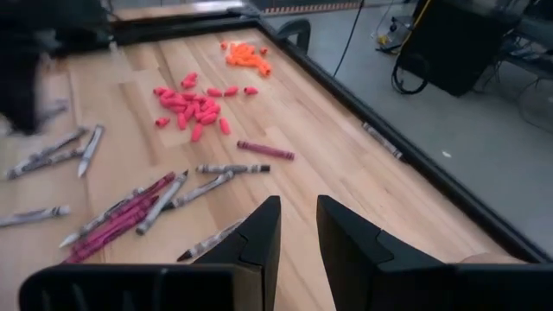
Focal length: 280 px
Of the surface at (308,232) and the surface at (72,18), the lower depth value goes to the surface at (72,18).
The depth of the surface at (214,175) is 34.6 centimetres.
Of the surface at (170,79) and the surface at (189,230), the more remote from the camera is the surface at (170,79).
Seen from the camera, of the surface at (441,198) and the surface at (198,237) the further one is the surface at (441,198).
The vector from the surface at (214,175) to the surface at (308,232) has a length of 13.2 centimetres.
